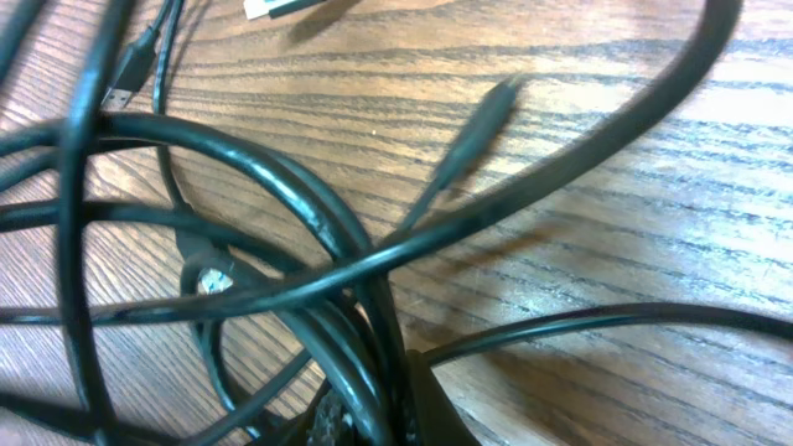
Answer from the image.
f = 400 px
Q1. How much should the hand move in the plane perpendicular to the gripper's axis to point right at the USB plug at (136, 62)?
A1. Left: 5.3in, then up: 2.4in.

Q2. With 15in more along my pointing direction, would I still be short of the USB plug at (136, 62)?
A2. No.

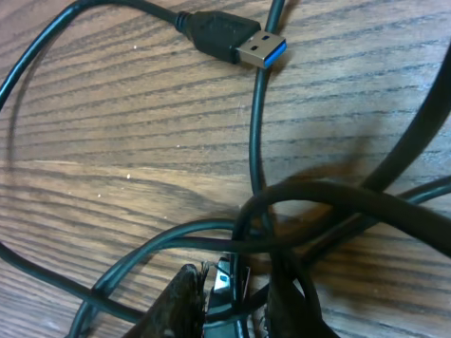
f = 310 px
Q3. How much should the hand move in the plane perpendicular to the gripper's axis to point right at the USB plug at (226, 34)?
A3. Left: 0.2in, then up: 2.7in.

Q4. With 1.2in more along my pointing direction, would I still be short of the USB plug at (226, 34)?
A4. Yes.

